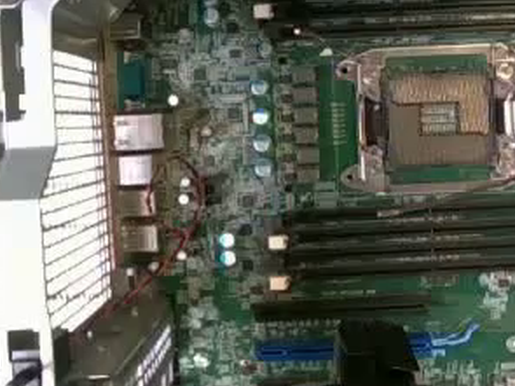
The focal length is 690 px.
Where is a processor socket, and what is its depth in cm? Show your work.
Position in the image: (442, 109)
Edges: (433, 45), (440, 190)
Span in pixels = sqrt((440 - 433)^2 + (190 - 45)^2) = 145 px
Actual span ≈ 7.5 cm
Distance from the camera = focal length * actual span / span in pixels = 690 * 7.5 / 145 = 35.7 cm
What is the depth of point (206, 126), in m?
0.357
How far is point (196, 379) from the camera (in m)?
0.363
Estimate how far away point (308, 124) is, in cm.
35.4
